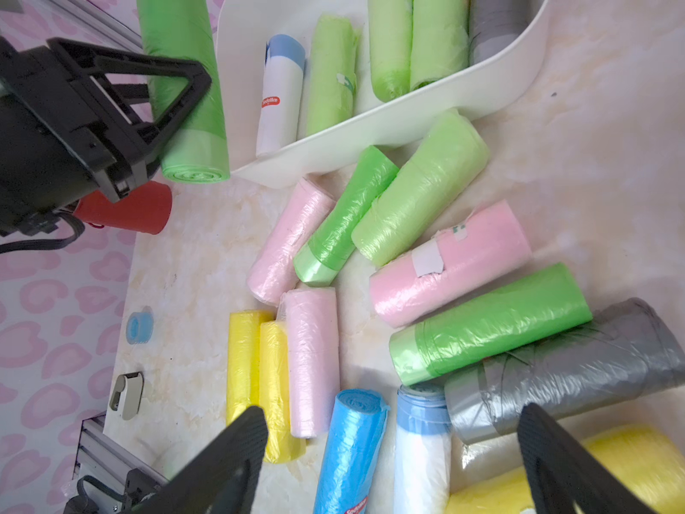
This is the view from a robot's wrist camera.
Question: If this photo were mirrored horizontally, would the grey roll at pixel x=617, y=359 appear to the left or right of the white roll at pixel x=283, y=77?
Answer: left

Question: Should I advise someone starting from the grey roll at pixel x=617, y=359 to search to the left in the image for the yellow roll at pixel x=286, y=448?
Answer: yes

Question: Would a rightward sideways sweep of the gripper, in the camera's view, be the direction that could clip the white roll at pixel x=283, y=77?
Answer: no

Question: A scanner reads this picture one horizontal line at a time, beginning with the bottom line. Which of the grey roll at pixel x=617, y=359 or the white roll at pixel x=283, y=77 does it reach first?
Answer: the grey roll

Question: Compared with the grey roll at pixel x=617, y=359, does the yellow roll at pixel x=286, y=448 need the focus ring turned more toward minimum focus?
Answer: no

